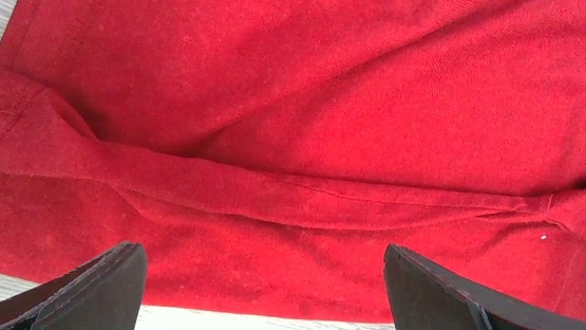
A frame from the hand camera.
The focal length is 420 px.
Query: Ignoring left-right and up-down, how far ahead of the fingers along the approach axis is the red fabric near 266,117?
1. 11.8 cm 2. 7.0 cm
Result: 1
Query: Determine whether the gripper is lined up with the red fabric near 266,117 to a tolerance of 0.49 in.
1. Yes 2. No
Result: 2
